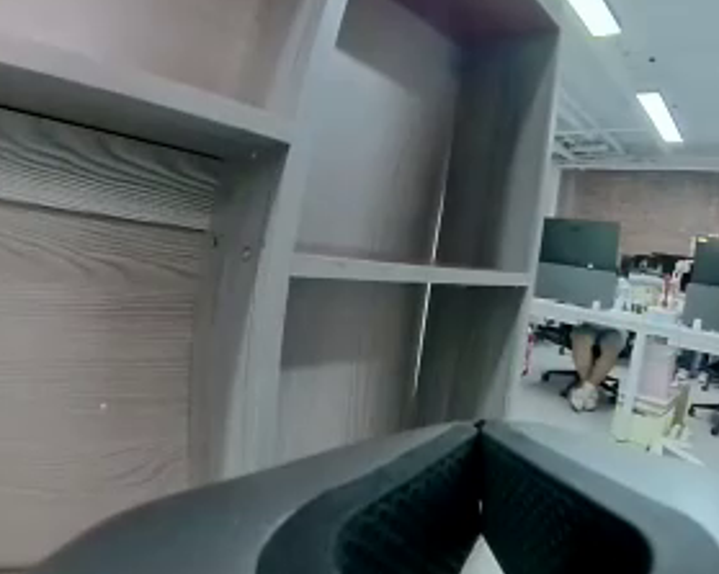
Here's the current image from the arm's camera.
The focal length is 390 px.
[request] depth from camera for the surface at <243, 374>
[reply] 0.216 meters.
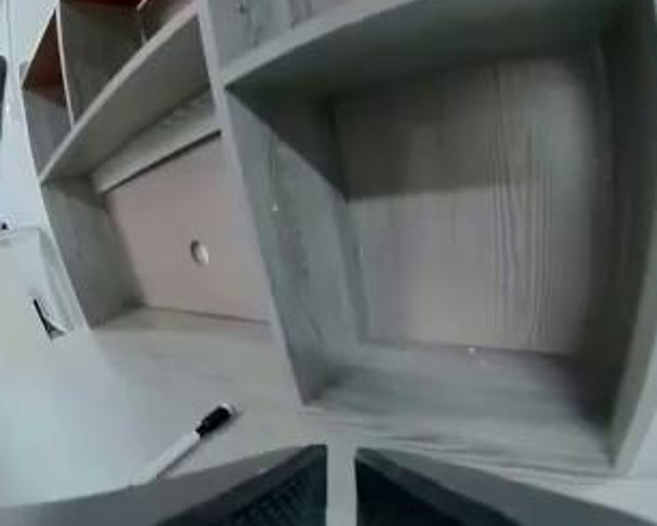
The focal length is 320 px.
[request] depth from camera for the small round knob located at <198, 254>
[reply] 0.522 meters.
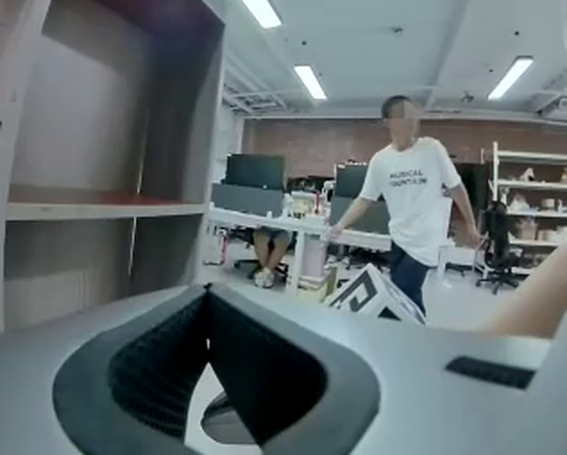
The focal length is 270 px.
[request] depth from camera for the surface at <444, 111>
[reply] 4.324 meters.
